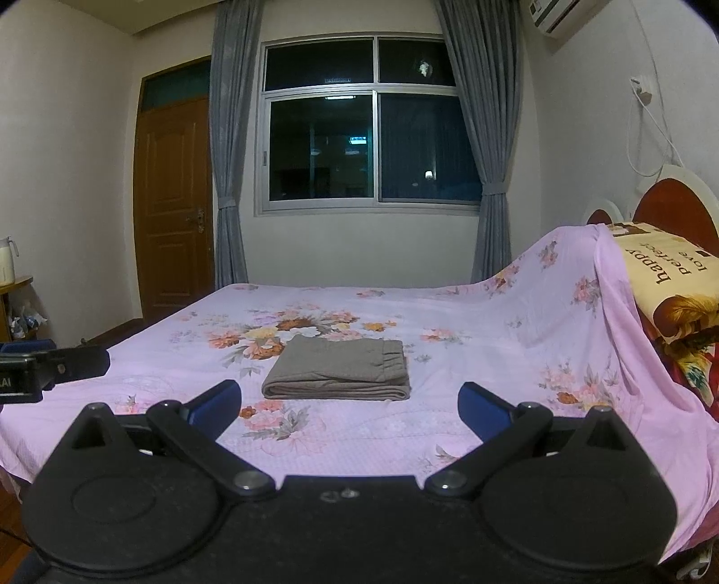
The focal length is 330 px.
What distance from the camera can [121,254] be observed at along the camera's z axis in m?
2.314

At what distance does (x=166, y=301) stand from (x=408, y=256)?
76.36 inches

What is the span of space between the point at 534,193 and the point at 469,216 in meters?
0.553

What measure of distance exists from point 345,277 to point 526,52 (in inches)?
91.83

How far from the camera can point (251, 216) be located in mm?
2284

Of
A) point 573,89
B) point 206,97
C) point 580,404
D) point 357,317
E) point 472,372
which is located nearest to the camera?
point 580,404

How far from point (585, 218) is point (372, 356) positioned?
152.1 centimetres

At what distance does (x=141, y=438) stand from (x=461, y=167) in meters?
2.475

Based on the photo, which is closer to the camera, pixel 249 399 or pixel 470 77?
pixel 249 399

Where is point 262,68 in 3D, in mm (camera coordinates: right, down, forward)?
(-687, -1822, 2024)

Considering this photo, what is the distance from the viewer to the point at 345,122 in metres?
2.152

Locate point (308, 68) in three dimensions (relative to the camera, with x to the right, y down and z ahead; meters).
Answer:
(-0.330, -1.792, 2.044)

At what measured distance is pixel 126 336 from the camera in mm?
2233

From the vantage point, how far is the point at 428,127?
2.115 meters

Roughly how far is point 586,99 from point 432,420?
1896 mm

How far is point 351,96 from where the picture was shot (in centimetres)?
209.6

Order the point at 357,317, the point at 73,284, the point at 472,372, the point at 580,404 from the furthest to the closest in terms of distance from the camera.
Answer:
the point at 73,284 > the point at 357,317 > the point at 472,372 > the point at 580,404

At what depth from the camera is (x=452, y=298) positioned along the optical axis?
135.4 cm

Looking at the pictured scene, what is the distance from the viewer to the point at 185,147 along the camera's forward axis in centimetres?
213.7

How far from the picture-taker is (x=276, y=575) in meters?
0.035

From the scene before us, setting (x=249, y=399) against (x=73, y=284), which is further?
(x=73, y=284)

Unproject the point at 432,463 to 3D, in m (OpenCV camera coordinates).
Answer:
(0.125, 0.244, 0.468)

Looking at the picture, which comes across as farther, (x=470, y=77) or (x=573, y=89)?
(x=470, y=77)
